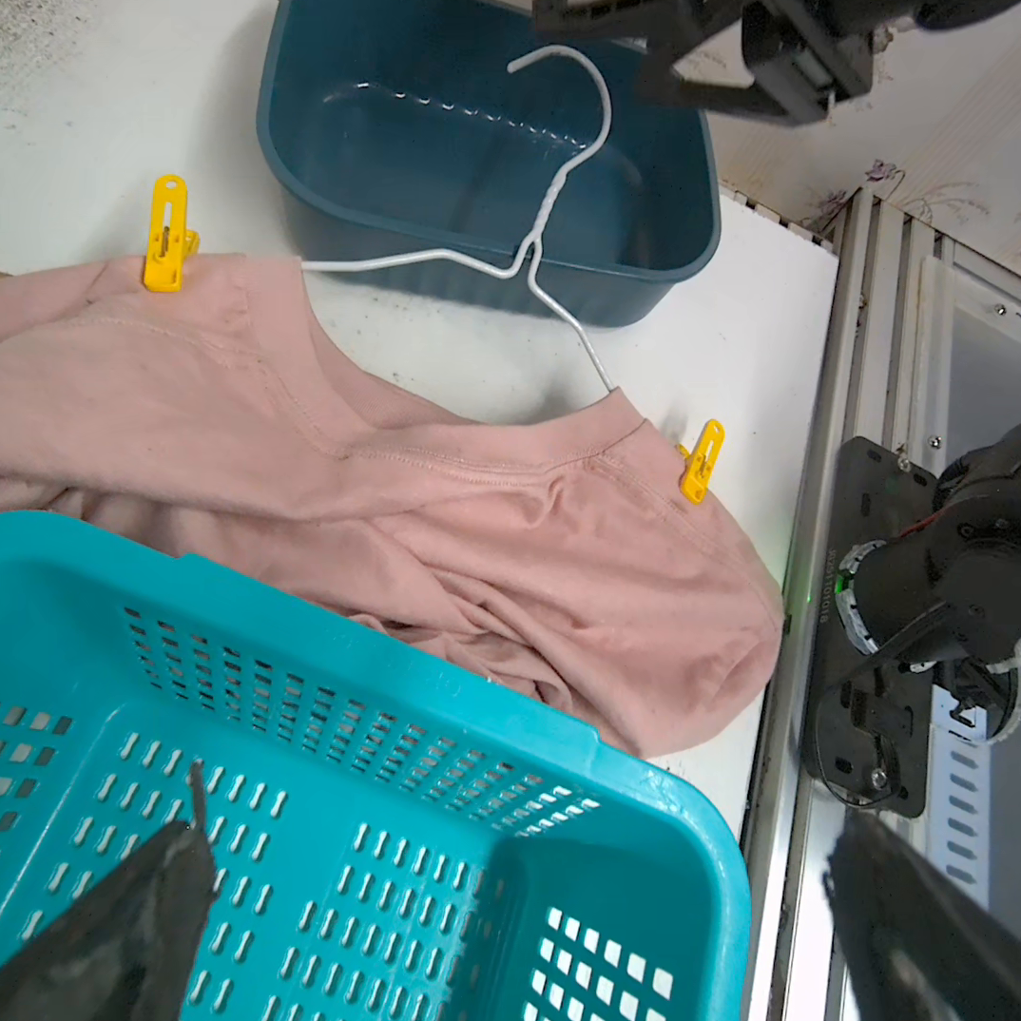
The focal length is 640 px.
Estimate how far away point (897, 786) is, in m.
0.335
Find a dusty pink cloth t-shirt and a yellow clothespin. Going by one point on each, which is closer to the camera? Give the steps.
Dusty pink cloth t-shirt: pixel (177, 417), depth ≈ 22.2 cm
Yellow clothespin: pixel (703, 457), depth ≈ 34.3 cm
Comparison: 22.2 < 34.3
Closer to the camera: dusty pink cloth t-shirt
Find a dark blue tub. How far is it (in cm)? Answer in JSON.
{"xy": [417, 144], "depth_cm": 39.7}
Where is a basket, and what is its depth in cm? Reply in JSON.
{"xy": [488, 896], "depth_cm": 27.3}
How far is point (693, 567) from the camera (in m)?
0.327
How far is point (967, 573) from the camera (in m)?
0.268
